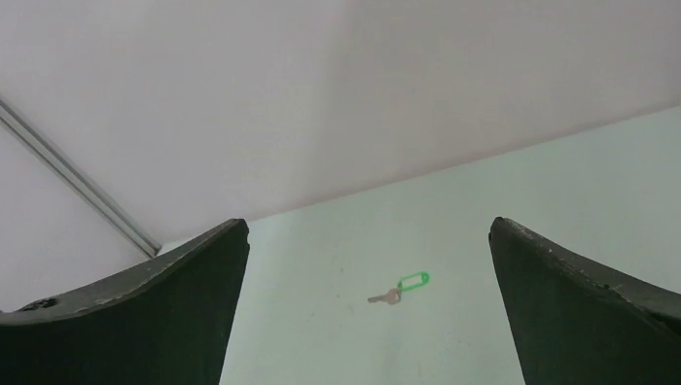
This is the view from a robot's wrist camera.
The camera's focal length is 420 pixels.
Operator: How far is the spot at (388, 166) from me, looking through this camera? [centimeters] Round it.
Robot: 79cm
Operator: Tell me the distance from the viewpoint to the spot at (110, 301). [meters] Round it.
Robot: 0.08m
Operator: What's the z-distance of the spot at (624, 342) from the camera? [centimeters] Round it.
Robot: 7cm
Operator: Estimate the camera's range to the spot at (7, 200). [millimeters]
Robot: 824mm
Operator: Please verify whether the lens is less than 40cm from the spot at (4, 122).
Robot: no
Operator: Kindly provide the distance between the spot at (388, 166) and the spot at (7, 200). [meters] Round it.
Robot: 0.72m
